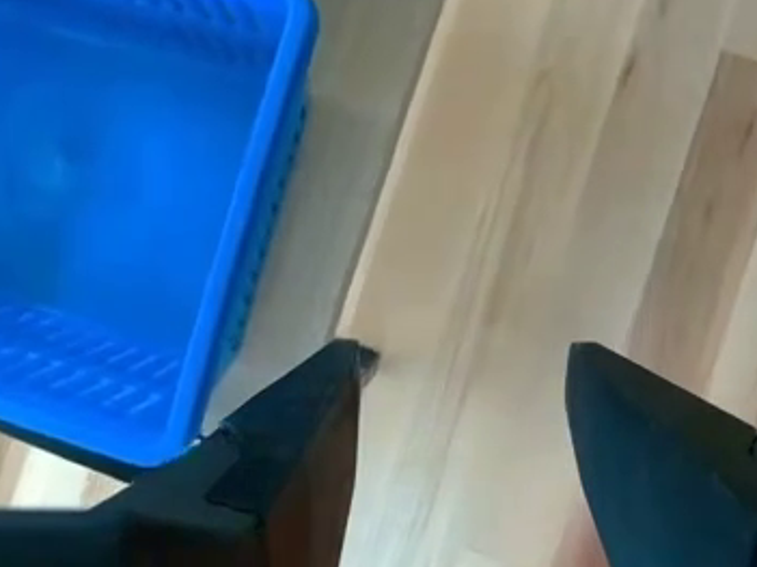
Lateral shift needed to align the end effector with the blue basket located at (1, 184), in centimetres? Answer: Probably 13.9 cm left.
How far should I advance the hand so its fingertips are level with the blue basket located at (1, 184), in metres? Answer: Roughly 0.114 m ahead of the tips.
